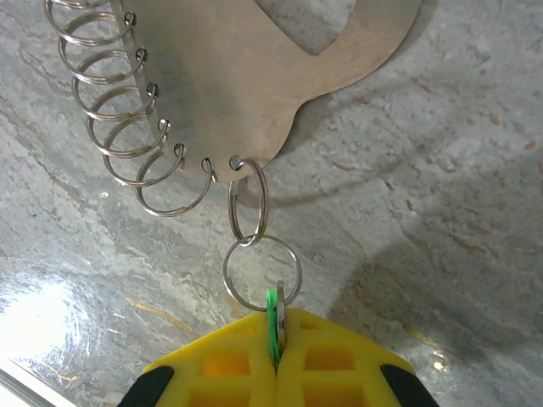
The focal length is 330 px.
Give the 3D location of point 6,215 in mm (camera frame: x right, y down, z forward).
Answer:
(-106, 5, 130)

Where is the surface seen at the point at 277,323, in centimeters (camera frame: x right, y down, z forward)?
(0.1, 2.8, 7.6)

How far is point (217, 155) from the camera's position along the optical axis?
0.096 metres

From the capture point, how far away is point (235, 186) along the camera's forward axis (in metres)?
0.096

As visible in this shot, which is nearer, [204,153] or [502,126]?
[502,126]

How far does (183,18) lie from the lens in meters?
0.091

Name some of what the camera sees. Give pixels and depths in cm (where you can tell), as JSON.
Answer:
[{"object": "table", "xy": [441, 213], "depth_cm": 8.1}, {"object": "keyring", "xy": [261, 271]}, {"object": "steel plate", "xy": [247, 76], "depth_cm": 8.9}, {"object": "green key", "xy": [271, 326], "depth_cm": 8.0}]

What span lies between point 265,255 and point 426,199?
0.151ft

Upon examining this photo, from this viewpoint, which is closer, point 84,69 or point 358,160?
point 358,160

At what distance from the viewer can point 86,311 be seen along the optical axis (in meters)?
0.127

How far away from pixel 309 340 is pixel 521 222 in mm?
56

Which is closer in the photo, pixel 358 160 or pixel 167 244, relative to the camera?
pixel 358 160

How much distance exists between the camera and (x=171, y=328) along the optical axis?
115 millimetres

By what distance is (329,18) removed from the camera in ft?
0.260

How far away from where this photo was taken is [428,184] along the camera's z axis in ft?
0.263

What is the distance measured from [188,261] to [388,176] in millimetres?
66

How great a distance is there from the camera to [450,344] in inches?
3.40

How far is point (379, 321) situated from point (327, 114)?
0.058 m
